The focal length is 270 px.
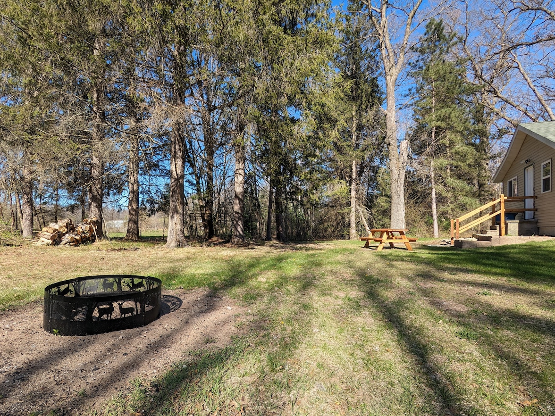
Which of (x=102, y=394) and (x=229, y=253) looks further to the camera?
(x=229, y=253)

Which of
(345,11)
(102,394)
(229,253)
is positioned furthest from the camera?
(345,11)

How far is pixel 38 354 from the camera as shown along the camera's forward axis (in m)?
2.46

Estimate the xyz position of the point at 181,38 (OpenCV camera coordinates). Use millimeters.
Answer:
(-2719, -4823, 7552)

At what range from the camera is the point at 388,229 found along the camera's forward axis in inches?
367

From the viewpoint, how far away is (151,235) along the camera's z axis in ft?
75.0

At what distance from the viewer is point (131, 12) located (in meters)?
7.10

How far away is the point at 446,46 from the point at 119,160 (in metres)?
17.9

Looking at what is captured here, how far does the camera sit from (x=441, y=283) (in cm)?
492

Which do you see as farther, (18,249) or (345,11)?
(345,11)

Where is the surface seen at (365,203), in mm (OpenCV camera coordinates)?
(6154, -342, 18459)

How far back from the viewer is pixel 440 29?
48.2ft

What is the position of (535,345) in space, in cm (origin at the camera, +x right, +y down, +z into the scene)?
(250, 134, 257)

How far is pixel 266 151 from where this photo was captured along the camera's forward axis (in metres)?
9.51

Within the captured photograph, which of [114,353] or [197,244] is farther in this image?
[197,244]

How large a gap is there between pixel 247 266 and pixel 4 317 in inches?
171

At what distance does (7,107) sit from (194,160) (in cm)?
650

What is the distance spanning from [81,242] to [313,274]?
9774 mm

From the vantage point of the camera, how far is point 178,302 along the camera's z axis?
402 cm

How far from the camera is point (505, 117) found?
18.4 meters

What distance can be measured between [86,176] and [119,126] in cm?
495

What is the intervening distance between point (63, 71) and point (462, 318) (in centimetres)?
1134

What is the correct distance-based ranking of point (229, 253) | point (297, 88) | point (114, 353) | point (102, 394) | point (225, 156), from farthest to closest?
point (225, 156), point (229, 253), point (297, 88), point (114, 353), point (102, 394)
